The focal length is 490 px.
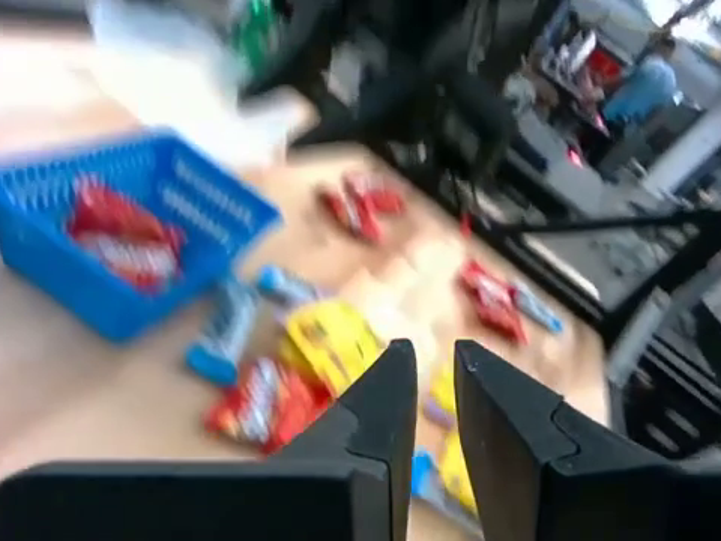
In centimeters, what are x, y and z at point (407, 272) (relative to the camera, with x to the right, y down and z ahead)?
(5.3, 0.3, 53.6)

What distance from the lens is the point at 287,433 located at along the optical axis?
28.9 cm

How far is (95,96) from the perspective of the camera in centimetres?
46.8

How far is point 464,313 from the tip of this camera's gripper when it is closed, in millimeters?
440

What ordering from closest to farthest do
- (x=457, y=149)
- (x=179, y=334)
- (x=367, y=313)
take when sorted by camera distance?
(x=457, y=149) < (x=179, y=334) < (x=367, y=313)

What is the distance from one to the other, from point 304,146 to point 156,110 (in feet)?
1.03

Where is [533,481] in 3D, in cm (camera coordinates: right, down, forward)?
(2.2, 2.7, 6.1)

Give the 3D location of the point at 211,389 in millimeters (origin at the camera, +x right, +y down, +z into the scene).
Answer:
(-90, 73, 301)

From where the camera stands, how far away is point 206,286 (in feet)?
1.15

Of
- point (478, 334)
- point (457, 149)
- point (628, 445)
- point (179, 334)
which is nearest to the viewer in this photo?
point (628, 445)

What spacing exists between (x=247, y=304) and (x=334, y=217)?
0.21 m

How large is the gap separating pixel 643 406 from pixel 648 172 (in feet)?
10.85

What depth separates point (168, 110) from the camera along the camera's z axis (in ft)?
1.67

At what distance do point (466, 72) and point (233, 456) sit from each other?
0.24 m

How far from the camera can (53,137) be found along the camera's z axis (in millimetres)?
397

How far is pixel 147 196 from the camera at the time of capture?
39.1 centimetres

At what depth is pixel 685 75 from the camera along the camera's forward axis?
123.93 inches

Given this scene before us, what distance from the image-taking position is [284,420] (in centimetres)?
29.3

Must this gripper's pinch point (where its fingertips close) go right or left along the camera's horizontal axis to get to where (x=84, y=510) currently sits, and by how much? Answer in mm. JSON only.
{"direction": "left", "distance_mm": 38}

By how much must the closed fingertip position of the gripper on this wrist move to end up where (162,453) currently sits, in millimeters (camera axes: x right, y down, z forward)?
(-120, 75, 150)

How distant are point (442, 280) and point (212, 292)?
0.947 ft

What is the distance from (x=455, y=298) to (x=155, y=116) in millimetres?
364

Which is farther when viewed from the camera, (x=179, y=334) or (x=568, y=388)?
(x=568, y=388)

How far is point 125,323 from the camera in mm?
274

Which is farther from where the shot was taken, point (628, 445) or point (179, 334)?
point (179, 334)

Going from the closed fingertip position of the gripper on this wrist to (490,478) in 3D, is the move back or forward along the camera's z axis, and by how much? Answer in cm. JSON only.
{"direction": "back", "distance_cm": 3.0}

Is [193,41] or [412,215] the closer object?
[193,41]
